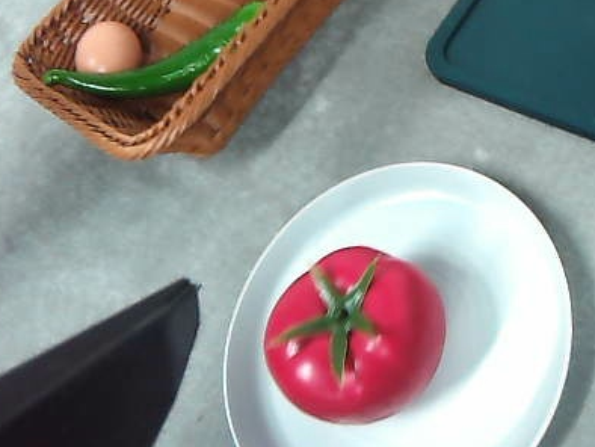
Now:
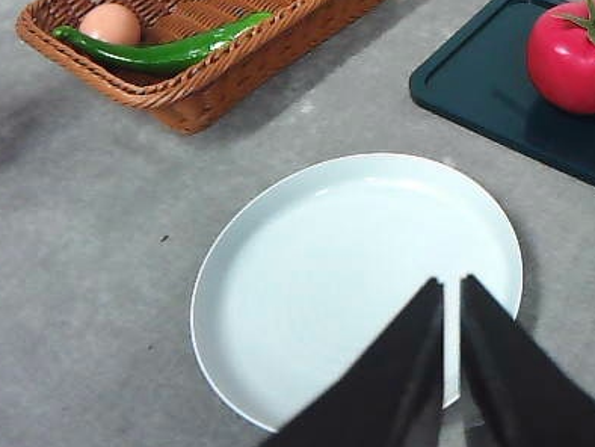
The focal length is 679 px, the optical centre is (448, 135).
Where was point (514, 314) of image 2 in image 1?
[567, 361]
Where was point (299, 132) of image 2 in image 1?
[317, 137]
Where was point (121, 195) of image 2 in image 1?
[153, 240]
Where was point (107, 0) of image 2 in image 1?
[99, 17]
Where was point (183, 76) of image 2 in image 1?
[171, 114]
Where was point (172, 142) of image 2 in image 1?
[193, 169]
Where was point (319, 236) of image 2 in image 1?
hidden
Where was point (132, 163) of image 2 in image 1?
[158, 200]
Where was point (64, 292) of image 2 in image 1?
hidden
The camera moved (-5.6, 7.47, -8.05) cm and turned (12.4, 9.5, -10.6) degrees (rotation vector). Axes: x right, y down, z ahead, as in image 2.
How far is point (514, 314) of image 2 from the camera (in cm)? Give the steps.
Match in image 1: (567, 361)
Lens distortion: small
Without the rotation = (567, 361) rotated by (-12.4, -9.5, 10.6) degrees = (398, 546)
Disparity in y = 546 - 314 = 232 px
Pixels from centre = 546 - 135 = 411 px
Depth = (focal length × move down - pixels from centre × move ahead) / disparity = (679 × 7.47 - 411 × (-8.05)) / 232 = (5072.13 - (-3308.55)) / 232 = 8380.68 / 232 = 36.1 cm
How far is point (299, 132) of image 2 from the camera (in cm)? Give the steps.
Match in image 1: (317, 137)
Lens distortion: small
Without the rotation = (317, 137) rotated by (-12.4, -9.5, 10.6) degrees = (179, 252)
Disparity in x = 179 - 299 = -120 px
Pixels from centre = 179 - 448 = -269 px
Depth = (focal length × move right - pixels from centre × move ahead) / disparity = (679 × (-5.6) - (-269) × (-8.05)) / (-120) = (-3802.4 - 2165.45) / (-120) = -5967.85 / (-120) = 49.7 cm
